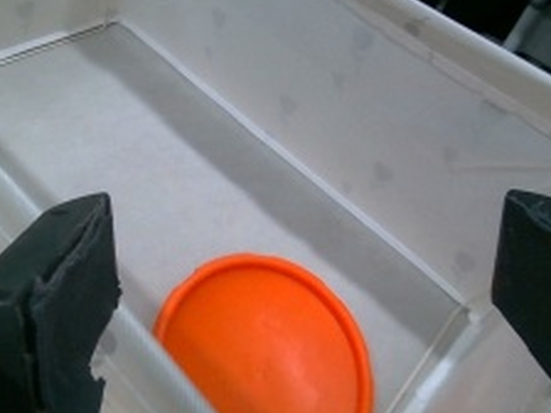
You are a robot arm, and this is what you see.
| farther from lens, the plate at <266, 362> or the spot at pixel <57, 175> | The spot at pixel <57, 175>. |
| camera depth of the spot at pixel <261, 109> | 48 centimeters. |
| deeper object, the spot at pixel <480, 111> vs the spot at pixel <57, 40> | The spot at pixel <57, 40>. |
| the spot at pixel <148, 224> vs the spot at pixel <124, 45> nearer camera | The spot at pixel <148, 224>. |
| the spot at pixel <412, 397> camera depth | 37 centimeters. |
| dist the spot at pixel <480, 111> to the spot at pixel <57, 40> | 40 centimeters. |
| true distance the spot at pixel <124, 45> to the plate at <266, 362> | 35 centimeters. |
